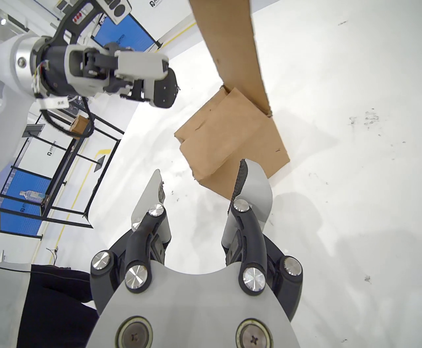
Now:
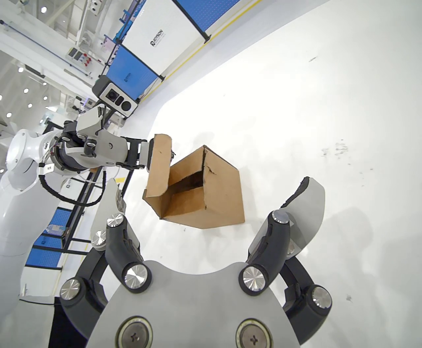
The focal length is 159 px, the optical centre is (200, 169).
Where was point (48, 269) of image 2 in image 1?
[27, 236]
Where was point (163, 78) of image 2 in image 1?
[159, 45]
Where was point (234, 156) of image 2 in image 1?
hidden
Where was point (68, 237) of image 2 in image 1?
[47, 205]
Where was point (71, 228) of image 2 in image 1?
[51, 196]
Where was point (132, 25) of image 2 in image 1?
out of view
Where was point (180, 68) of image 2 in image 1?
[179, 36]
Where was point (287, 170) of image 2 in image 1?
[306, 138]
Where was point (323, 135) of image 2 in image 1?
[351, 103]
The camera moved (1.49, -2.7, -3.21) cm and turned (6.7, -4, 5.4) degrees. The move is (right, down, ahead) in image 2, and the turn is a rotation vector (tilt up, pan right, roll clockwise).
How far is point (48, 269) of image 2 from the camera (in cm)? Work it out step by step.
Same point in image 1: (27, 236)
Lens distortion: too large to triangulate
Estimated depth ≈ 276.2 cm
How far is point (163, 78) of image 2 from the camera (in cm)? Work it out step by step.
Same point in image 1: (159, 45)
Lens distortion: too large to triangulate
Estimated depth ≈ 303.6 cm
